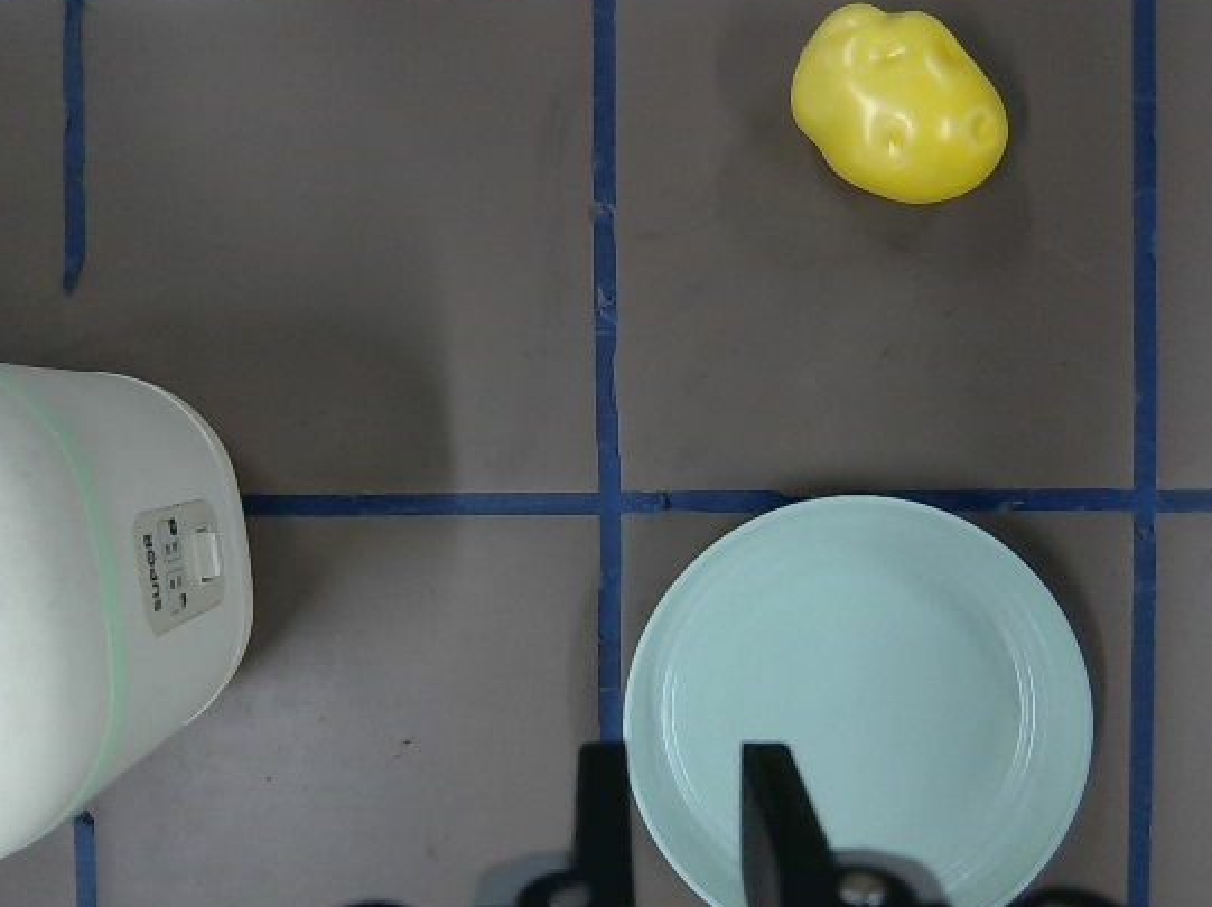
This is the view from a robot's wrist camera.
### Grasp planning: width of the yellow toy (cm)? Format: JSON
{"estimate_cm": 9.4}

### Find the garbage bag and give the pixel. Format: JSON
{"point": null}

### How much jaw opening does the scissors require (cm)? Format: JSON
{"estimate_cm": null}

